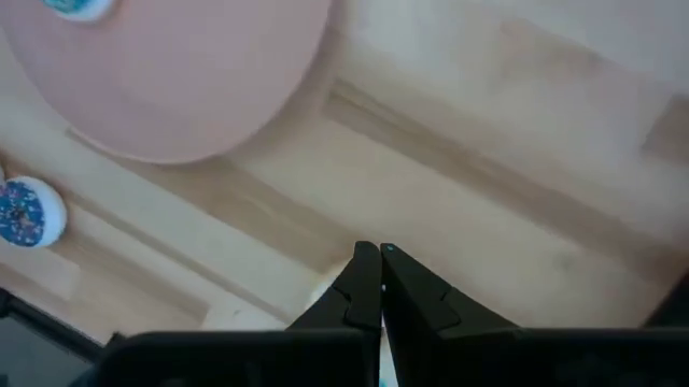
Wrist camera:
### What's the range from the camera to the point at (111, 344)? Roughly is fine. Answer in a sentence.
The distance between the lens and the point at (111, 344) is 26 cm.

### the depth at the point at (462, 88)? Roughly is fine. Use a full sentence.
The camera's distance to the point at (462, 88) comes out to 18 cm.

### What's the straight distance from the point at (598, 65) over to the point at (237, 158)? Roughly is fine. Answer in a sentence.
The distance from the point at (598, 65) to the point at (237, 158) is 20 cm.

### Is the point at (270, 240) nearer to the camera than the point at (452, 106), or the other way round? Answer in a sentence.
Out of the point at (452, 106) and the point at (270, 240), closest to the camera is the point at (452, 106).

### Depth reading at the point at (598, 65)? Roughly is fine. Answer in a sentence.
Relative to the camera, the point at (598, 65) sits at a depth of 17 cm.

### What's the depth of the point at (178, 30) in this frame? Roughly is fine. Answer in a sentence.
Relative to the camera, the point at (178, 30) sits at a depth of 20 cm.

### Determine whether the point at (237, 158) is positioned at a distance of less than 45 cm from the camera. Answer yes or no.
Yes.

